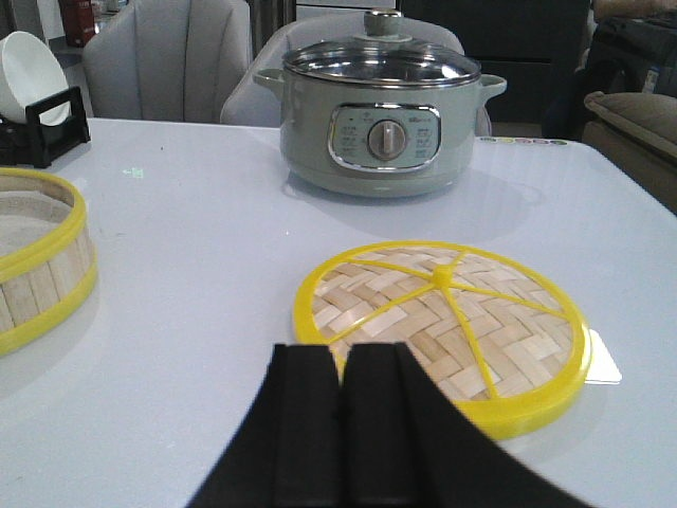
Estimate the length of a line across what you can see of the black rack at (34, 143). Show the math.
Physical size ~ 7.7 cm
Edges: (30, 104), (54, 158)
Size in pixels = sqrt((54 - 30)**2 + (158 - 104)**2) = 59 px
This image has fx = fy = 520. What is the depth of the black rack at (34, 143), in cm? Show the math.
Distance from the camera = focal length * physical size / size in pixels = 520 * 7.7 / 59 = 67.9 cm
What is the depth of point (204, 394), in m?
0.34
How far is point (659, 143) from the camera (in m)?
1.27
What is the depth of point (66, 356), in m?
0.36
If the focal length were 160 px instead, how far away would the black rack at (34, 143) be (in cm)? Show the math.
Distance from the camera = focal length * physical size / size in pixels = 160 * 7.7 / 59 = 20.9 cm
